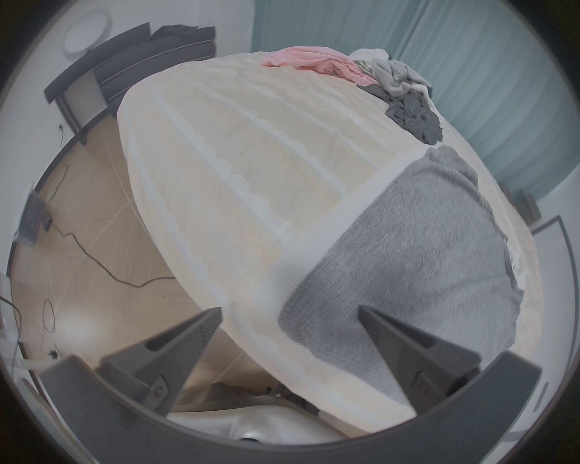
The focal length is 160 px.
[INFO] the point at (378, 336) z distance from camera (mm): 71
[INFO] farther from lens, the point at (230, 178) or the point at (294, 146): point at (294, 146)
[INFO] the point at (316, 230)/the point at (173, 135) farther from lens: point at (173, 135)
